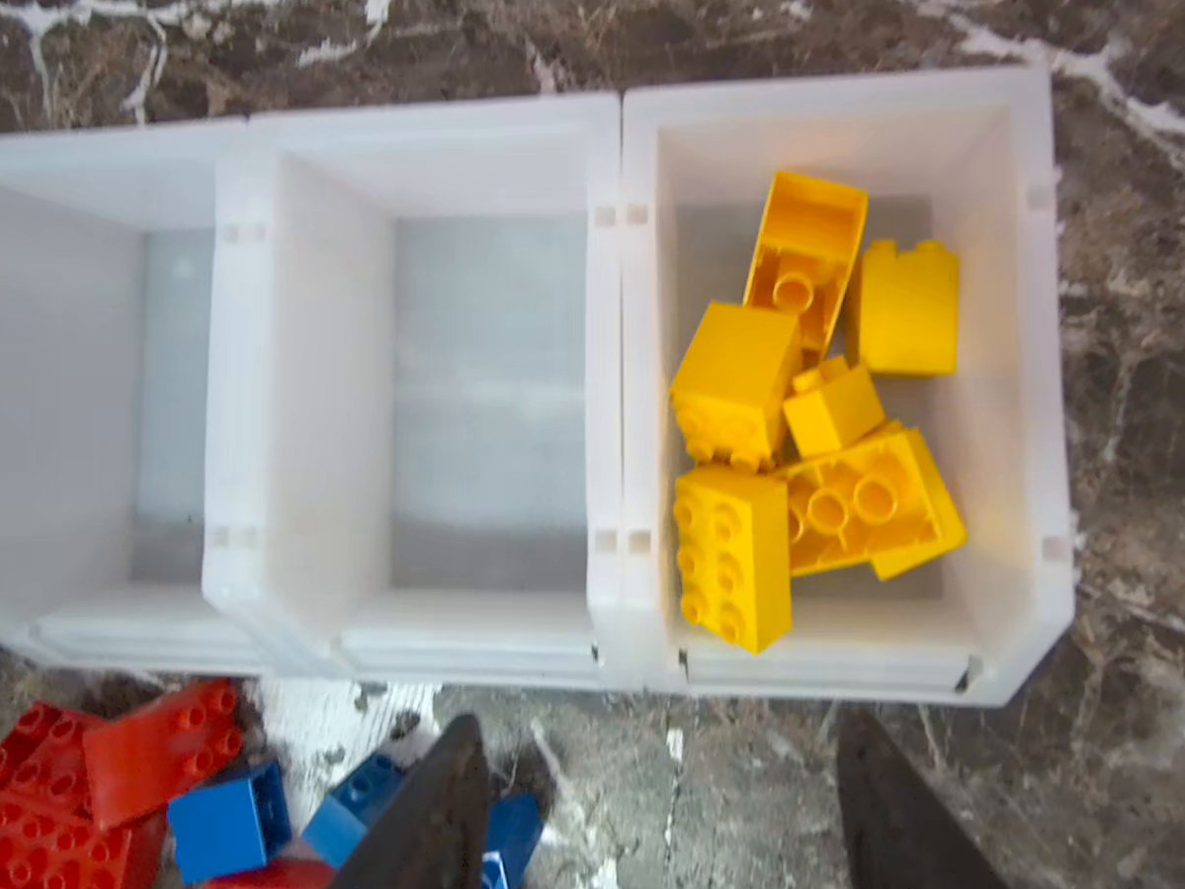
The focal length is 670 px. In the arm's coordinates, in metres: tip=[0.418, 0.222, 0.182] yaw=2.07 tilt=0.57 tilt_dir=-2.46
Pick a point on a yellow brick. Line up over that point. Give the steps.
Yellow brick: pixel (732, 506)
Going straight down, the gripper lands at: (702, 578)
Error right in the image ≈ 0.010 m
Error up in the image ≈ 0.023 m
Image right, in the arm's axes = (cos(yaw), sin(yaw)) = (cos(2.07), sin(2.07)) = (-0.479, 0.878)
Image up, in the arm's axes = (-sin(yaw), cos(yaw)) = (-0.878, -0.479)
Move = error right × image right + error up × image up = 0.010 × (-0.479, 0.878) + 0.023 × (-0.878, -0.479) = (-0.025, -0.002) m
Target = tip + move = (0.418, 0.222) + (-0.025, -0.002) = (0.393, 0.220) m
Distance to move = √((-0.025)² + (-0.002)²) = 0.025 m
Lined up before the move (within 0.02 m)? 0.025 ≥ 0.02, so no
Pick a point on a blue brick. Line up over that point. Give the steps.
Blue brick: pixel (515, 824)
Going straight down, the gripper lands at: (702, 578)
Error right in the image ≈ -0.071 m
Error up in the image ≈ -0.092 m
Image right, in the arm's axes = (cos(yaw), sin(yaw)) = (cos(2.07), sin(2.07)) = (-0.479, 0.878)
Image up, in the arm's axes = (-sin(yaw), cos(yaw)) = (-0.878, -0.479)
Move = error right × image right + error up × image up = -0.071 × (-0.479, 0.878) + (-0.092) × (-0.878, -0.479) = (0.115, -0.018) m
Target = tip + move = (0.418, 0.222) + (0.115, -0.018) = (0.533, 0.204) m
Distance to move = √(0.115² + (-0.018)²) = 0.116 m
Lined up before the move (within 0.02 m)? 0.116 ≥ 0.02, so no
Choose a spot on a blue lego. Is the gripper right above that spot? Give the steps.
Blue lego: pixel (231, 828)
Going straight down, the gripper lands at: (702, 578)
Error right in the image ≈ -0.188 m
Error up in the image ≈ -0.103 m
Image right, in the arm's axes = (cos(yaw), sin(yaw)) = (cos(2.07), sin(2.07)) = (-0.479, 0.878)
Image up, in the arm's axes = (-sin(yaw), cos(yaw)) = (-0.878, -0.479)
Move = error right × image right + error up × image up = -0.188 × (-0.479, 0.878) + (-0.103) × (-0.878, -0.479) = (0.180, -0.116) m
Target = tip + move = (0.418, 0.222) + (0.180, -0.116) = (0.598, 0.106) m
Distance to move = √(0.180² + (-0.116)²) = 0.214 m
Lined up (within 0.02 m)? 0.214 ≥ 0.02, so no
